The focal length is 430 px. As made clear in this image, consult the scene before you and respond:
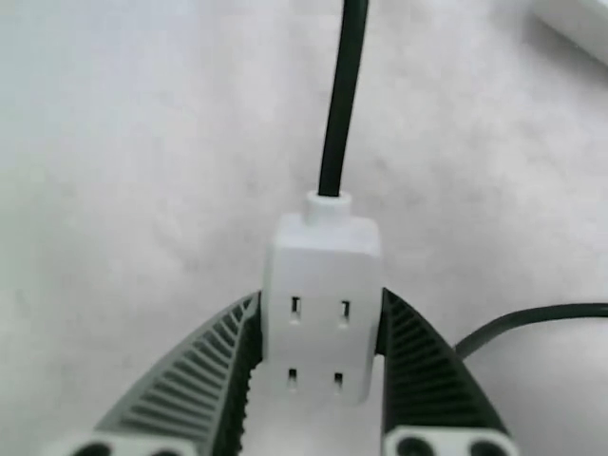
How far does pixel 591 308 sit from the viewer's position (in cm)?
15.8

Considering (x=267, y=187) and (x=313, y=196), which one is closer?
(x=313, y=196)

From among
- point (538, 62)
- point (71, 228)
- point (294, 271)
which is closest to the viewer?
point (294, 271)

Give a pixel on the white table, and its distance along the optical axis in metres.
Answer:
(114,142), 0.174 metres

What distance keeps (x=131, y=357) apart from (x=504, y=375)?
0.149 m

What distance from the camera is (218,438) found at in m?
0.077

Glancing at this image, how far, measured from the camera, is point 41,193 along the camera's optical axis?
18.0 centimetres

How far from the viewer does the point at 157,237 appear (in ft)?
0.578

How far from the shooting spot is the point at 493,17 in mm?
160

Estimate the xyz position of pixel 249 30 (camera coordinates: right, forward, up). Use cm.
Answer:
(-2.1, 16.8, 7.7)

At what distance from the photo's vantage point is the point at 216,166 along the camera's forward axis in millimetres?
172

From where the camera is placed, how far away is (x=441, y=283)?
6.53 inches

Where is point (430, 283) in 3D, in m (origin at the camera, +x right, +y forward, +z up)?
(0.049, 0.166, -0.021)

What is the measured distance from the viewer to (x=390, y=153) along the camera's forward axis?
166 mm

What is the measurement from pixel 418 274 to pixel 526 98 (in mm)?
77

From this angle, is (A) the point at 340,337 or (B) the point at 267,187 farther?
(B) the point at 267,187

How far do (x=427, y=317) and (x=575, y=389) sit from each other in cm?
5.9
